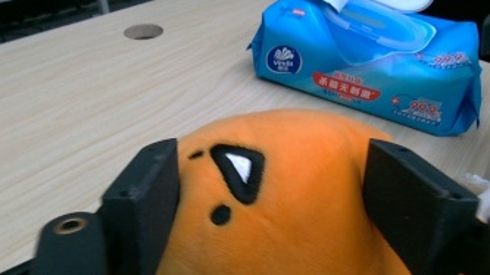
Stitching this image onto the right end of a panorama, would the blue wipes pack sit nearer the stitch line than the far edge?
No
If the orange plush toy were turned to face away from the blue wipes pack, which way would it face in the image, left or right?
Left
